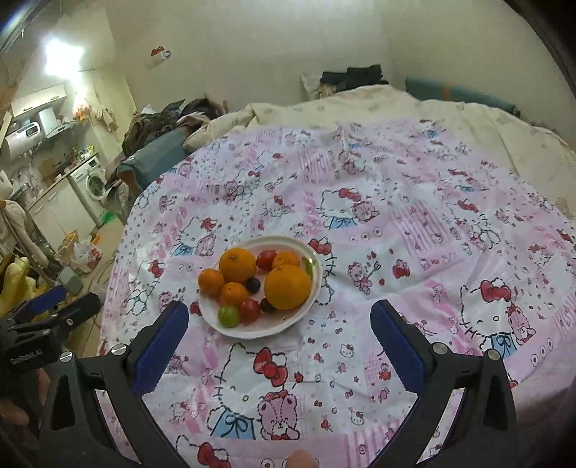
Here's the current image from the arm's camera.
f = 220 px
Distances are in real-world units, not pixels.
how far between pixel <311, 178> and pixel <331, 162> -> 7.6 cm
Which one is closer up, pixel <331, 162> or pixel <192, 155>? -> Pixel <331, 162>
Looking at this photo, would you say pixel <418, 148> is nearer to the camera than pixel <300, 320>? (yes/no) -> No
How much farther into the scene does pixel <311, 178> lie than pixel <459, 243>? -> 26.8 cm
